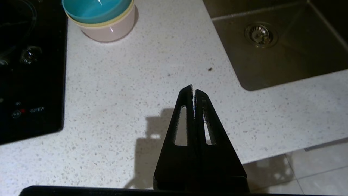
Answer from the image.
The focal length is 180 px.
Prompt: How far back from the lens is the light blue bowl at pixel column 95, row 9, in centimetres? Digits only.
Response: 35.6

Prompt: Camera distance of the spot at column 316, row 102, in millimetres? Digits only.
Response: 278

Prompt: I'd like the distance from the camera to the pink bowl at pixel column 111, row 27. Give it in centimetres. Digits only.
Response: 30.9

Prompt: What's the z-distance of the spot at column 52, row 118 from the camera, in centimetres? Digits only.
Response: 28.2

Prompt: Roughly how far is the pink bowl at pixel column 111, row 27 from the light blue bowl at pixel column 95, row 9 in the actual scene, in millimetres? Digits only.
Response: 89

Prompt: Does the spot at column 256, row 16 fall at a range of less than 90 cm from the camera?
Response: Yes

